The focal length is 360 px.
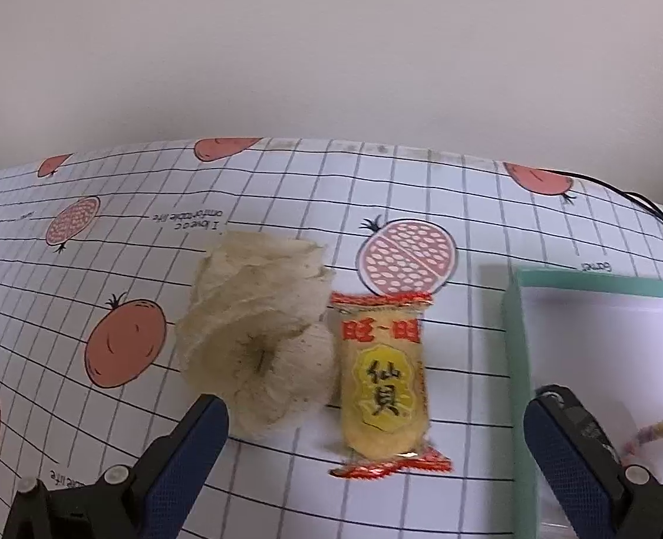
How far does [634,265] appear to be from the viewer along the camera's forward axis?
213 mm

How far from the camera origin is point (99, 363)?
20.1cm

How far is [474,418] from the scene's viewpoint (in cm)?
16.5

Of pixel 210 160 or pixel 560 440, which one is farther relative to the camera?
pixel 210 160

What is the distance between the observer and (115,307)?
0.745 feet

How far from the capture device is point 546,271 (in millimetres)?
181

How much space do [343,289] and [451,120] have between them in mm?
207

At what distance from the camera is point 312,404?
164 millimetres

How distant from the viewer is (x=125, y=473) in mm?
64

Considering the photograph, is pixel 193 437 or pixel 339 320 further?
pixel 339 320

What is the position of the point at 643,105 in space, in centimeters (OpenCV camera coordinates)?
(28.6, -16.5, 22.1)

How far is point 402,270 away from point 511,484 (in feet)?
0.464

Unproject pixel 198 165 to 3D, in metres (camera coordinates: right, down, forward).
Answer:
(-0.124, -0.096, 0.311)

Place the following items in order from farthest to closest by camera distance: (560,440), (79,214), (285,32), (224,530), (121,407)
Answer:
(79,214) > (285,32) > (121,407) > (224,530) > (560,440)

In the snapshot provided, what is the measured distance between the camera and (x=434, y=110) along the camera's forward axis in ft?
1.008

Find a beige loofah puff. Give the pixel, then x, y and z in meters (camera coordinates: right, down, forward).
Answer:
(256, 337), at (-0.038, 0.034, 0.178)

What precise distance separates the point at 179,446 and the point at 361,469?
0.094 metres

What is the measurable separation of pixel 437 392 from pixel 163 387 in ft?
0.512
